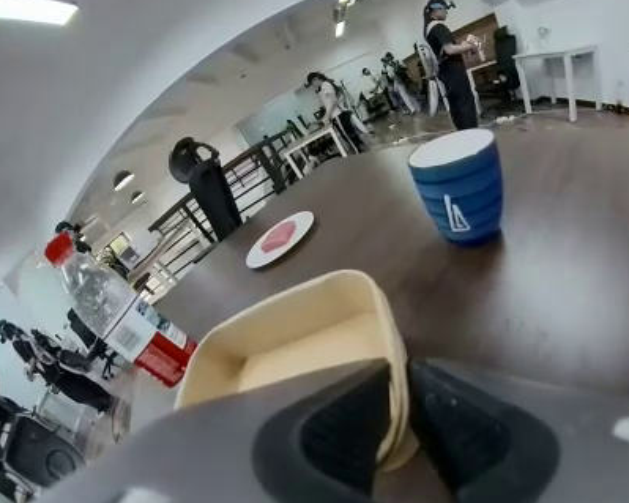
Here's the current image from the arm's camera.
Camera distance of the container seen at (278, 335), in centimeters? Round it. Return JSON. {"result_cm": 19}
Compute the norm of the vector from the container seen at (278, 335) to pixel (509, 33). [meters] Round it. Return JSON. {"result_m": 3.96}
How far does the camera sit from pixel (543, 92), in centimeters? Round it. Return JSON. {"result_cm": 175}
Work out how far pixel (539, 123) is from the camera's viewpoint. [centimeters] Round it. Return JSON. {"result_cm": 158}
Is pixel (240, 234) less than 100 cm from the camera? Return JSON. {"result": true}
